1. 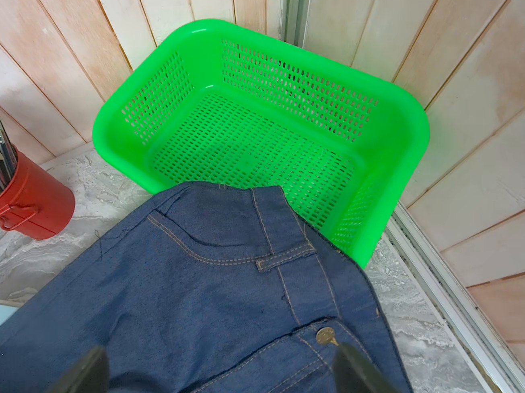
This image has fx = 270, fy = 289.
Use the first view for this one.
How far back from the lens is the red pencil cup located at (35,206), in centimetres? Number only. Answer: 32.9
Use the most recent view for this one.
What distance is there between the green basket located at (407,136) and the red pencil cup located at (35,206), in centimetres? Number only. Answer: 47.9
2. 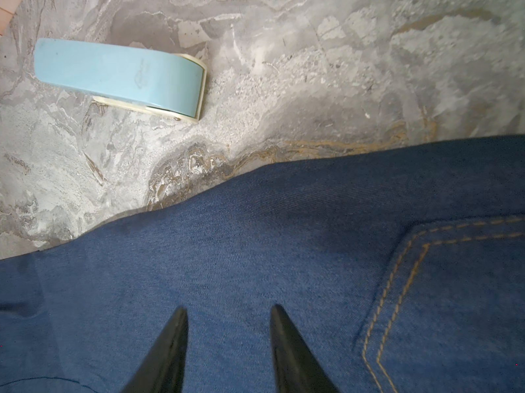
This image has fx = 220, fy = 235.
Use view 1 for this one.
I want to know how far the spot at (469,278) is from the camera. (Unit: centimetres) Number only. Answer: 39.5
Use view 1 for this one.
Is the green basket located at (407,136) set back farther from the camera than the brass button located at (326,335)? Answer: yes
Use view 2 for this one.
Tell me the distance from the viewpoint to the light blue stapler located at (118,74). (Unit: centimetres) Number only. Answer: 14.2
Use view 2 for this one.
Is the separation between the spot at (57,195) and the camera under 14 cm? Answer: no
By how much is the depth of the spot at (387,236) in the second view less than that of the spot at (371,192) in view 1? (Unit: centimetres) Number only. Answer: 22.2
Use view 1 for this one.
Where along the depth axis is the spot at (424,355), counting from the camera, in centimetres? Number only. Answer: 32.4
